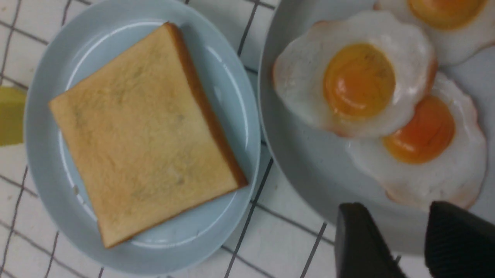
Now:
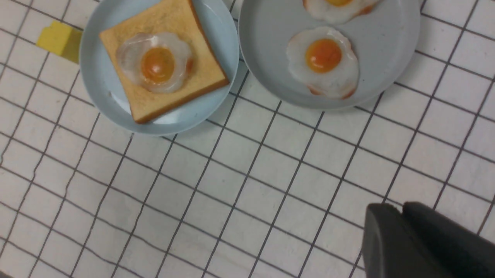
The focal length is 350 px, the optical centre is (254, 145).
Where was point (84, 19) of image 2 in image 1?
[29, 72]
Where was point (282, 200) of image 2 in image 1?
out of view
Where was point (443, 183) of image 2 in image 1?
out of view
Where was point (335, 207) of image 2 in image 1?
out of view
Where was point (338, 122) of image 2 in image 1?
hidden
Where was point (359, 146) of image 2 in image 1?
out of view
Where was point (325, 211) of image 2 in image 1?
out of view
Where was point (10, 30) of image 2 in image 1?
out of view
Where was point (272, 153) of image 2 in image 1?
out of view
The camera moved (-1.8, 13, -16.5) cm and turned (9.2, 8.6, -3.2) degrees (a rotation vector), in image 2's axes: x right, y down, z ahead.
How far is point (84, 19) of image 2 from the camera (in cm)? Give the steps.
In image 1: (29, 72)
Lens distortion: small
Without the rotation = (29, 72) rotated by (-9.2, -8.6, 3.2) degrees = (-43, 109)
Parallax in x = -43 − 84 = -127 px
Pixels from centre = -43 − 254 = -297 px
Depth = (focal length × move right − pixels from centre × move ahead) / parallax = (350 × (-1.8) − (-297) × (-16.5)) / (-127) = (-630 − 4900.5) / (-127) = -5530.5 / (-127) = 43.5 cm
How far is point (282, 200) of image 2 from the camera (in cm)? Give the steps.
In image 1: out of view, so can't triangulate
Depth ≈ 38.9 cm
